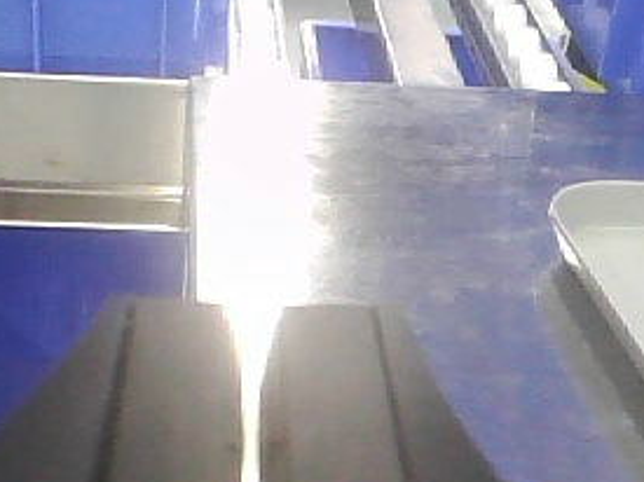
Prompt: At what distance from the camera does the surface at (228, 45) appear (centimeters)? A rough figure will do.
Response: 59 centimeters

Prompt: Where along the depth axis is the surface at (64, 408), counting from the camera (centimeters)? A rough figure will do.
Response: 10 centimeters

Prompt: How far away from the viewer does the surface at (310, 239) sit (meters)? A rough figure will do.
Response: 0.44 meters

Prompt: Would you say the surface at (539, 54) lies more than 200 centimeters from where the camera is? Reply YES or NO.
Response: NO

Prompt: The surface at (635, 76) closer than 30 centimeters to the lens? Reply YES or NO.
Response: NO

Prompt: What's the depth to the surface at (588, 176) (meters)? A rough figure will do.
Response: 0.51 meters

